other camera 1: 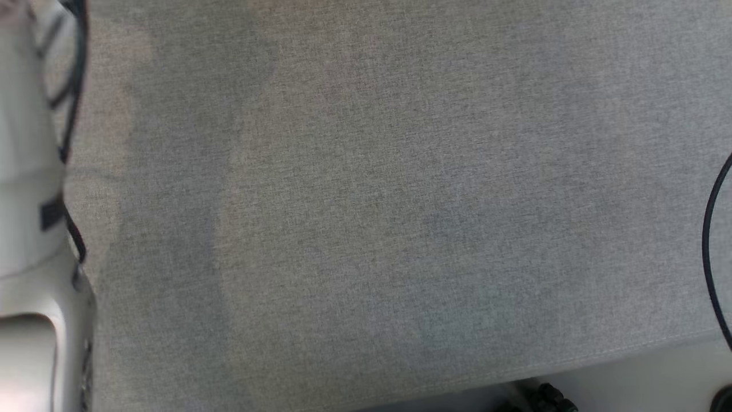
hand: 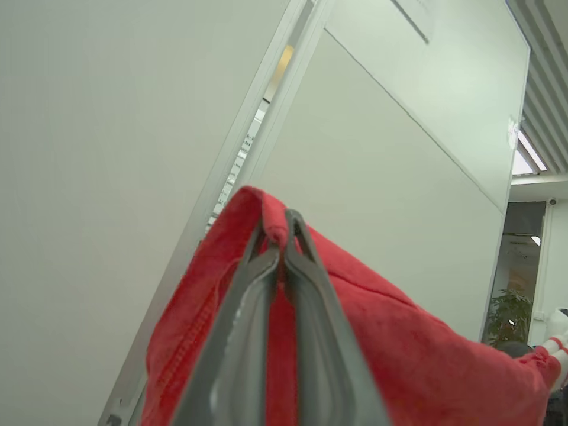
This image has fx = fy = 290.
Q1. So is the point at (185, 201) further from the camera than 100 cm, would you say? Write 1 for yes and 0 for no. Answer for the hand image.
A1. 0

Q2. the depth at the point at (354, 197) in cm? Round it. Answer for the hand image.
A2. That's 64 cm.

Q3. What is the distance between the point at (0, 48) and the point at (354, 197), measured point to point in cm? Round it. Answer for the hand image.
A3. Estimated: 62 cm.

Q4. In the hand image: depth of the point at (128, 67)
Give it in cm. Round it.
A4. Its depth is about 40 cm.

